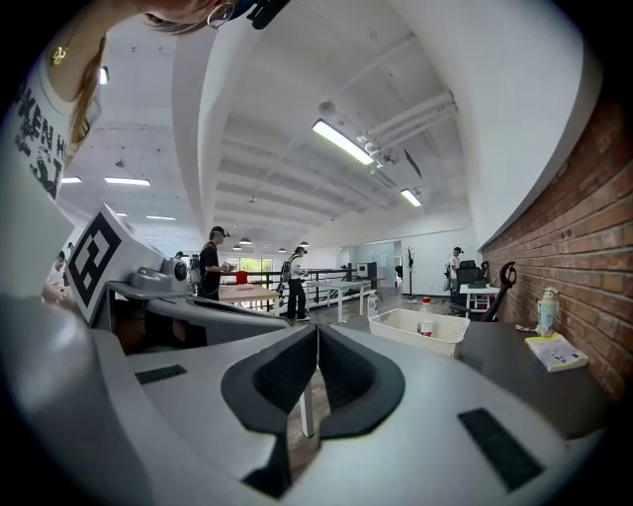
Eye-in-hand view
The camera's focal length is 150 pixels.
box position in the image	(417, 329)
